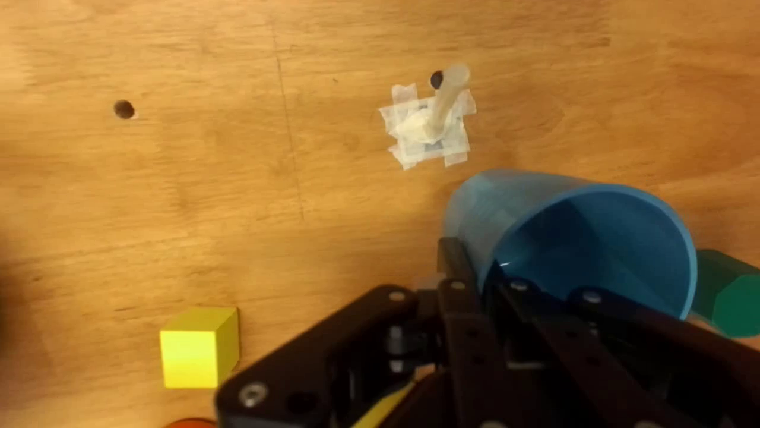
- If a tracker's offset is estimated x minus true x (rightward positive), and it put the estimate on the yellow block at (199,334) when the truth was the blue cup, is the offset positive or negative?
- Negative.
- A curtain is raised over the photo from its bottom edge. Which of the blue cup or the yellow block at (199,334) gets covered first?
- The yellow block.
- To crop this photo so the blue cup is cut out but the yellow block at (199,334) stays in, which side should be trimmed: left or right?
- Right.
